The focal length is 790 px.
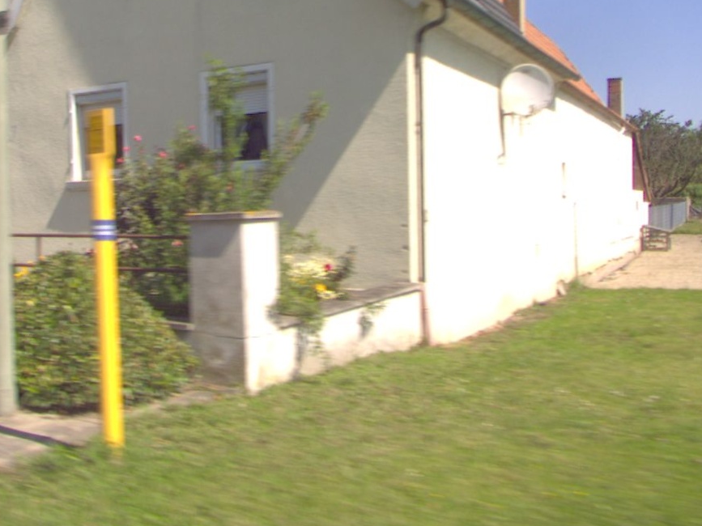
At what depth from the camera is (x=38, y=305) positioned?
19.4 ft

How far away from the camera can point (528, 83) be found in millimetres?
13777

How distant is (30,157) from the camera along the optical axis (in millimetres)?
12718

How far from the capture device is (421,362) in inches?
338

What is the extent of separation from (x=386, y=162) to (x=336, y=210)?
90 cm

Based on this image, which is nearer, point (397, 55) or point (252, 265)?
point (252, 265)

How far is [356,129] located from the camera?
10.3 meters

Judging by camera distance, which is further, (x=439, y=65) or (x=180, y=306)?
(x=439, y=65)

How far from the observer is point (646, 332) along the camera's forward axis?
12011 mm

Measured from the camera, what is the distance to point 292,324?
6.97m

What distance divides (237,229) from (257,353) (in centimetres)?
99

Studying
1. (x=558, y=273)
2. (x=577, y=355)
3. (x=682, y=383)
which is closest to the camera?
(x=682, y=383)

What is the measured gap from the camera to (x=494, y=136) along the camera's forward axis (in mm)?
13480

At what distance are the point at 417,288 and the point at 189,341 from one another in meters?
3.89

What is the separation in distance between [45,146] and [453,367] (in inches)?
310

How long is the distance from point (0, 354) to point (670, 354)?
8.09 metres

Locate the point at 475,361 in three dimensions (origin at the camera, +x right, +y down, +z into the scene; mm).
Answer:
(1342, 1038, 9260)

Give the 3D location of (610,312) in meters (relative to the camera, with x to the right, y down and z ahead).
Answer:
(4.29, 0.78, 14.42)

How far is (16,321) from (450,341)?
6515mm

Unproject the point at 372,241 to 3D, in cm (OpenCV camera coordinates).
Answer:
(24, -27, 1032)

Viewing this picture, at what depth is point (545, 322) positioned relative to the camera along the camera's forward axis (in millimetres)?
13526

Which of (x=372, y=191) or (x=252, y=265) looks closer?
(x=252, y=265)

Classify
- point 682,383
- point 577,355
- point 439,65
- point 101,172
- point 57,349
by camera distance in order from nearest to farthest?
point 57,349 → point 682,383 → point 577,355 → point 439,65 → point 101,172
